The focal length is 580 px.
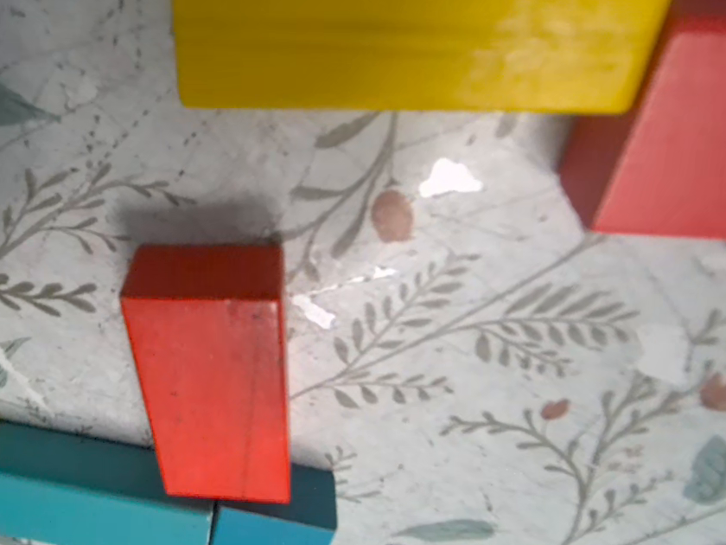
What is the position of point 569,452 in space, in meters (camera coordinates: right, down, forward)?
(0.046, 0.039, 0.156)

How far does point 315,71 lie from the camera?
0.262ft

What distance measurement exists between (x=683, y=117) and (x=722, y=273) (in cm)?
4.7

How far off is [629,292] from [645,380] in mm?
24

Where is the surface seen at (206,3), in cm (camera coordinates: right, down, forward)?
(-2.1, -3.3, 7.2)

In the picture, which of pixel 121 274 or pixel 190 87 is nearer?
pixel 190 87

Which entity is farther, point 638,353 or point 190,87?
point 638,353

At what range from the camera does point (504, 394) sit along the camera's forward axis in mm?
144

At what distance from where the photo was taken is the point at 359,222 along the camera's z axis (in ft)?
0.371

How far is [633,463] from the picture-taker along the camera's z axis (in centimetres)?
16.0

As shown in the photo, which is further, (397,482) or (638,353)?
(397,482)

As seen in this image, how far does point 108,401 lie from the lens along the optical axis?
14.0 cm

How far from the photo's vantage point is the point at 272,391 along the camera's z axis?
11.7 cm

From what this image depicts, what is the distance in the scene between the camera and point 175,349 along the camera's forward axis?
0.357ft

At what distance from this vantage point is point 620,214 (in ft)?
0.321

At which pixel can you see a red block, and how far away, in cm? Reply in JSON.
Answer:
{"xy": [210, 371], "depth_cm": 11.3}

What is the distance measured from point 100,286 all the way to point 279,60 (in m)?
0.068
